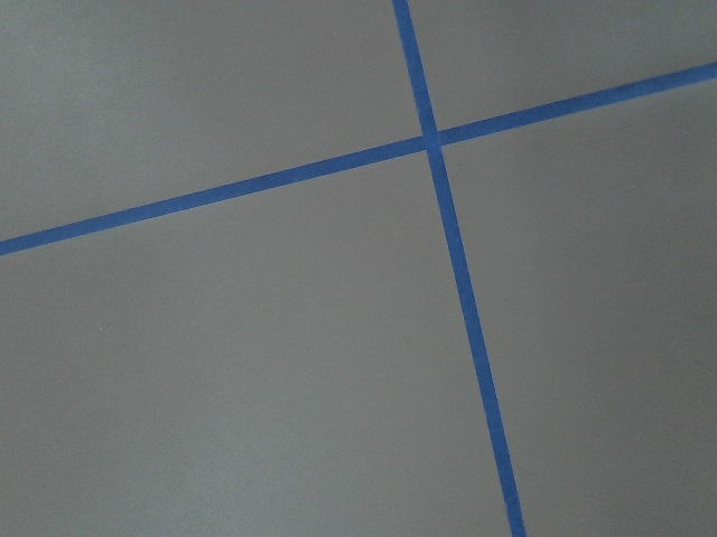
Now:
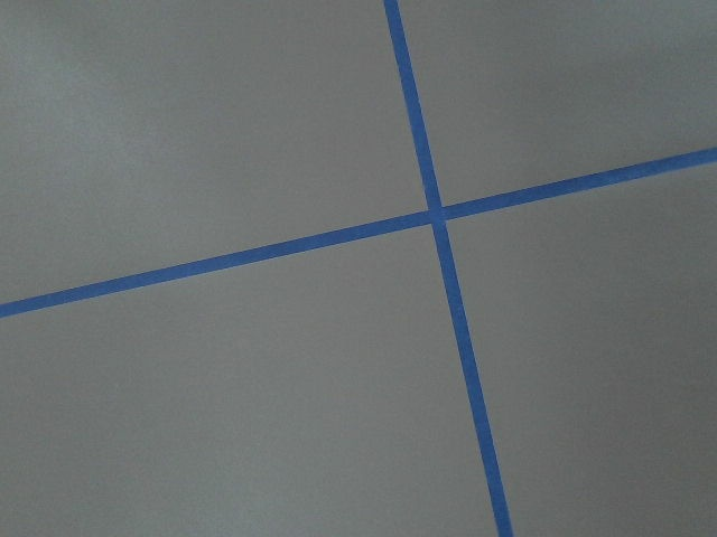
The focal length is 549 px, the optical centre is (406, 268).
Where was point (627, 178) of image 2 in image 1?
[634, 96]
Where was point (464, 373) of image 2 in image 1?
[463, 306]
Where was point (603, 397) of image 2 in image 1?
[607, 327]
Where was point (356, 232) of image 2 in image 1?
[346, 160]
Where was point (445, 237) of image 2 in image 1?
[441, 164]
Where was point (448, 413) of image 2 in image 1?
[448, 347]
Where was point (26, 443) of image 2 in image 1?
[9, 392]
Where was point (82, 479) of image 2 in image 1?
[71, 427]
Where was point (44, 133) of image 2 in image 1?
[2, 62]
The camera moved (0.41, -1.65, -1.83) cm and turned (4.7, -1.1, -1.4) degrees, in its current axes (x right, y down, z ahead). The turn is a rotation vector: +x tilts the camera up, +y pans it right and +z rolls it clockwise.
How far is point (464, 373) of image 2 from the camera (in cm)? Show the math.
Same point in image 1: (463, 306)
Lens distortion: small
Corrected for the turn = (463, 306) rotated by (-4.7, 1.1, 1.4) degrees = (473, 353)
Disparity in y = 353 - 373 = -20 px
Pixels from centre = 353 - 268 = 85 px
Depth = (focal length · move down - pixels from centre · move ahead) / disparity = (549 · (-1.65) - 85 · (-1.83)) / (-20) = (-905.85 - (-155.55)) / (-20) = -750.3 / (-20) = 37.5 cm
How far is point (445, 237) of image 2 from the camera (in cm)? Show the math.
Same point in image 1: (441, 164)
Lens distortion: small
Corrected for the turn = (441, 164) rotated by (-4.7, 1.1, 1.4) degrees = (453, 211)
Disparity in y = 211 - 237 = -26 px
Pixels from centre = 211 - 268 = -57 px
Depth = (focal length · move down - pixels from centre · move ahead) / disparity = (549 · (-1.65) - (-57) · (-1.83)) / (-26) = (-905.85 - 104.31) / (-26) = -1010.16 / (-26) = 38.9 cm
